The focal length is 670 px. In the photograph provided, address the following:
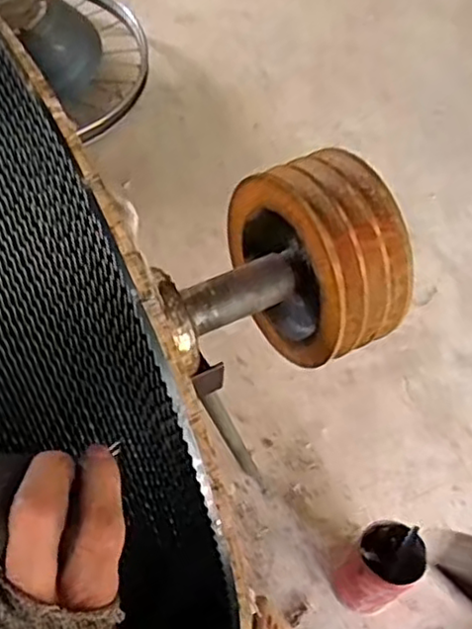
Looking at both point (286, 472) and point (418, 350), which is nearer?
point (286, 472)

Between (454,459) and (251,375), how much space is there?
0.339 m

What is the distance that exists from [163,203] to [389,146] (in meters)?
0.490

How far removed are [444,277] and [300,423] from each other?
418 millimetres

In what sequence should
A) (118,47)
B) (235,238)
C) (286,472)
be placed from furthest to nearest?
(118,47), (286,472), (235,238)

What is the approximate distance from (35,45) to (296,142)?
552 millimetres

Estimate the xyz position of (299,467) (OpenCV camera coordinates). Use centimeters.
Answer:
(9.5, 23.3, 100.2)

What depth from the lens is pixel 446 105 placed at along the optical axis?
162.5 centimetres

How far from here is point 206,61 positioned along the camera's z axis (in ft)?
5.290

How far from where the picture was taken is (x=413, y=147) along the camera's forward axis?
4.870 ft

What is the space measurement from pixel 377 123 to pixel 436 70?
0.252m

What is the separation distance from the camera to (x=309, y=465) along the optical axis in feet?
3.293

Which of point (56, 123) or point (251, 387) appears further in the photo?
point (251, 387)

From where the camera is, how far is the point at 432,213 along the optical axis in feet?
4.538

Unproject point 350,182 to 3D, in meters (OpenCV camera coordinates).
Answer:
(0.101, -0.113, 0.648)

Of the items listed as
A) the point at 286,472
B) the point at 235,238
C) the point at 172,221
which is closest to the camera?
the point at 235,238

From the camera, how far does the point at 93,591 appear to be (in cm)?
23.7

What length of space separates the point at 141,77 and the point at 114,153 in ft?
0.654

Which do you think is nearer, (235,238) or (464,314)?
(235,238)

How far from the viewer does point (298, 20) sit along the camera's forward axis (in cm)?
176.5

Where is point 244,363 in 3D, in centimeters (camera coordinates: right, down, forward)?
(1.3, 8.5, 111.7)

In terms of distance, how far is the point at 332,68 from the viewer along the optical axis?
64.47 inches

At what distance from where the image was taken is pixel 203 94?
5.108 feet
